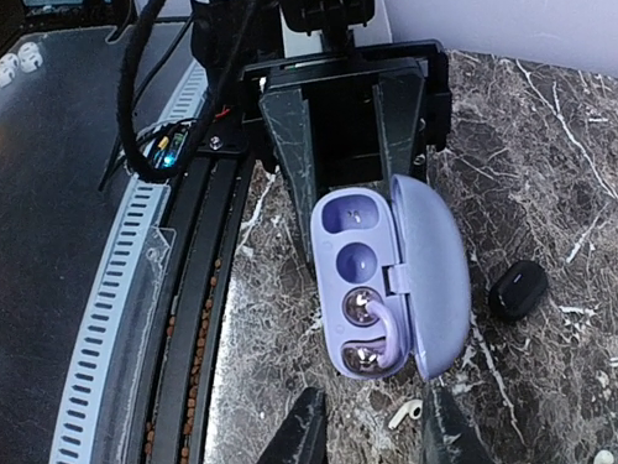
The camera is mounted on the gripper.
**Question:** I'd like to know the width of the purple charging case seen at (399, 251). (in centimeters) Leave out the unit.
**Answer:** 4.7

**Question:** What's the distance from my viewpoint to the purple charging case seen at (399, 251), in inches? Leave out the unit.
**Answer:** 5.2

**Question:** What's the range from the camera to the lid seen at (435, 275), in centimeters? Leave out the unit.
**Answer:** 11.7

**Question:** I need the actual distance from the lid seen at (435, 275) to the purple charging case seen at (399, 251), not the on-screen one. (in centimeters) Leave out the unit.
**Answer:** 1.8

